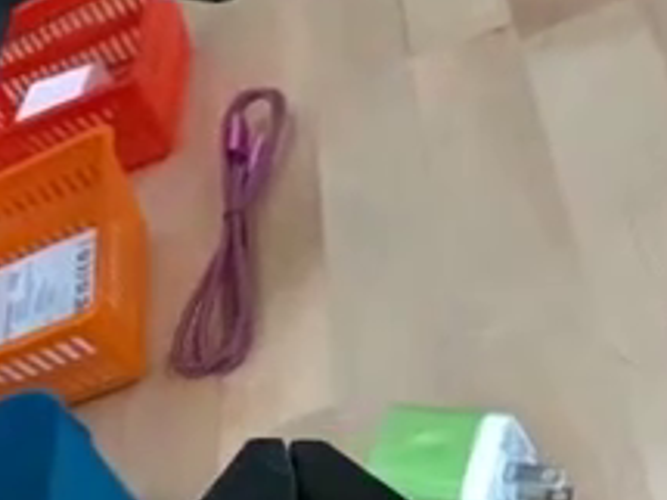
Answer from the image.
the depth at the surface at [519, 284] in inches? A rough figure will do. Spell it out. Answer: fourteen inches
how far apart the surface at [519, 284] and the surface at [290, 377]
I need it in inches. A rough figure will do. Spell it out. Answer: four inches
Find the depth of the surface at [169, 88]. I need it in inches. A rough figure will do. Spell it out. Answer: twenty inches
